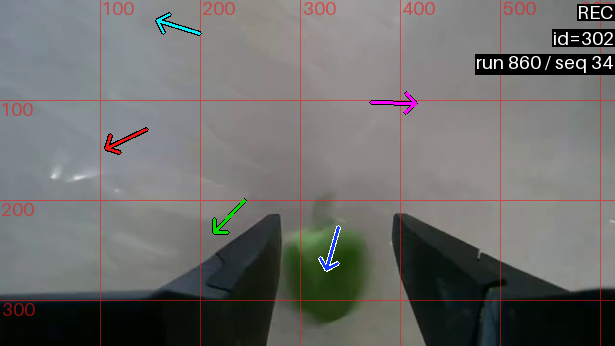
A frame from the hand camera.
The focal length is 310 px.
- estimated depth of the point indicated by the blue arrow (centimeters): 13.5
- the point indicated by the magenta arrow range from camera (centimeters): 14.3
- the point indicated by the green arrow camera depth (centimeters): 13.5
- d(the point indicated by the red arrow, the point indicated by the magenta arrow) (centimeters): 13.9
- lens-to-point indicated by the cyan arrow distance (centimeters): 14.0
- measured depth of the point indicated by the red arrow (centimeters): 13.5
